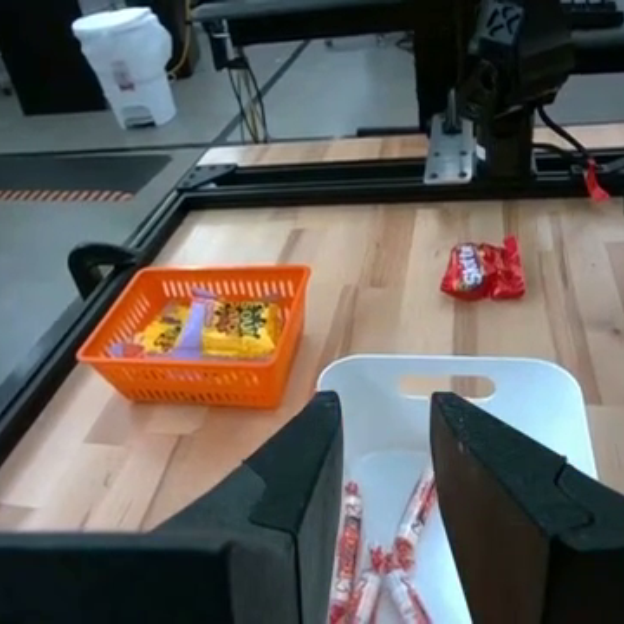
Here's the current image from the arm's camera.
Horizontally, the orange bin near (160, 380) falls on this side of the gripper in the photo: left
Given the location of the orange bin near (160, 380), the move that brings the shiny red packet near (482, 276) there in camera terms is 25 centimetres to the left, 8 centimetres down and 6 centimetres back.
